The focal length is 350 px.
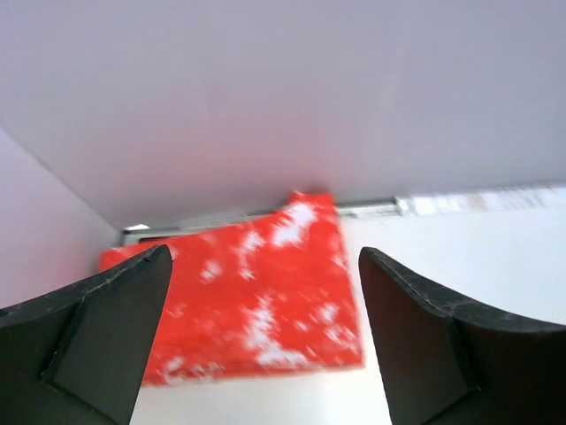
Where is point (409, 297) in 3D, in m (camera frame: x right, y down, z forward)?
(0.036, 0.022, 0.094)

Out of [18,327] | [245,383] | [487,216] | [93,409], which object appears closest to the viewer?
[18,327]

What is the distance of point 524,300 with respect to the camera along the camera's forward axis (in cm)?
45.2

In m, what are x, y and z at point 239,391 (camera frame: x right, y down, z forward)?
(-0.047, 0.214, 0.420)

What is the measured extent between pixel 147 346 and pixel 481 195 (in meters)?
0.561

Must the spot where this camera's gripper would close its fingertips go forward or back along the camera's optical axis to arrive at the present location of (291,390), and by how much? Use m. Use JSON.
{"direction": "forward", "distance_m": 0.268}

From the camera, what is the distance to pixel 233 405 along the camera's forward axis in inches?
16.27

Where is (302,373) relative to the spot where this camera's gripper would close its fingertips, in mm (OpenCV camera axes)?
(36, 176, 276)

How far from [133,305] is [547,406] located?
0.107 m

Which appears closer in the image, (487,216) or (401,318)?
(401,318)

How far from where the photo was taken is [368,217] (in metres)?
0.533

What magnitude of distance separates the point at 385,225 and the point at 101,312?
47.2 cm

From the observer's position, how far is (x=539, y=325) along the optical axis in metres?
0.069

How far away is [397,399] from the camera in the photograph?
104mm

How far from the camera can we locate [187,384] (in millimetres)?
427

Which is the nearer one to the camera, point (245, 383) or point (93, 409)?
point (93, 409)

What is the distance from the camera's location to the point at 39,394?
70mm

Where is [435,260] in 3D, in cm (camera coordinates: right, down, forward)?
(21.9, 6.4, 48.5)

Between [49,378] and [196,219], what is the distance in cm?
46.4

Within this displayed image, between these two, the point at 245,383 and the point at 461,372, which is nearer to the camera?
the point at 461,372

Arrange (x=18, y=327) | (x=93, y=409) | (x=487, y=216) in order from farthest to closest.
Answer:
1. (x=487, y=216)
2. (x=93, y=409)
3. (x=18, y=327)

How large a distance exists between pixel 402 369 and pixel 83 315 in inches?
3.43

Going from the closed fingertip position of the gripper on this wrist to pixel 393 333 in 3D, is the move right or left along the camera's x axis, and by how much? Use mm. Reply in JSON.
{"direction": "right", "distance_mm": 41}

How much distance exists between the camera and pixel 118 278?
0.342 feet

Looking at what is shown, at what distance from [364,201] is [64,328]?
19.77 inches

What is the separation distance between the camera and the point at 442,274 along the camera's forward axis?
47.5 centimetres

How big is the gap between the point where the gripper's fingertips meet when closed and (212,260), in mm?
333
